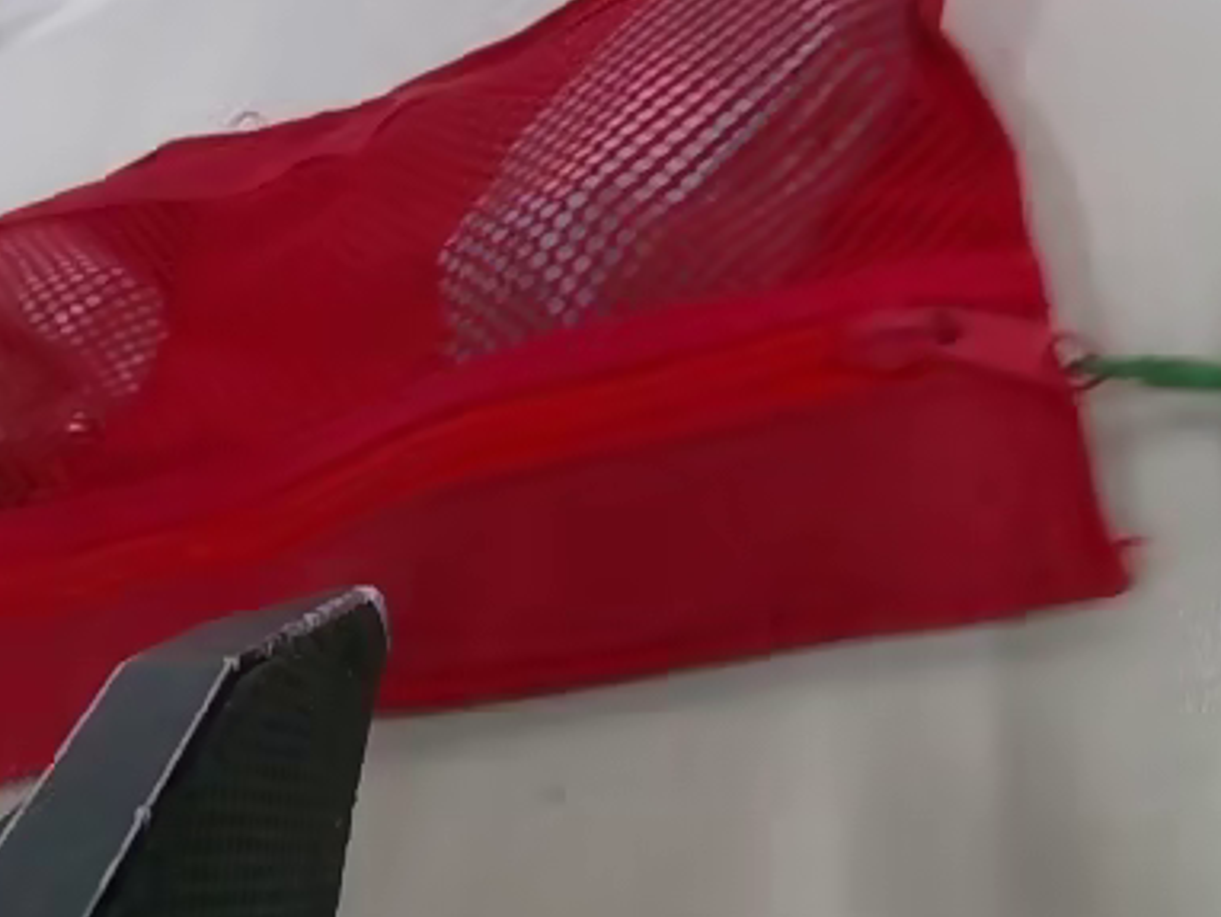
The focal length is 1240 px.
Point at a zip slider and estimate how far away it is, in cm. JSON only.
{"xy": [906, 337], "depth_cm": 15.8}
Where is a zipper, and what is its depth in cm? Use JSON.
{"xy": [679, 397], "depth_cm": 16.8}
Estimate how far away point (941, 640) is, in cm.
15.3
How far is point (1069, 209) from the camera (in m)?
0.192
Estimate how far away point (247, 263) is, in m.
0.257
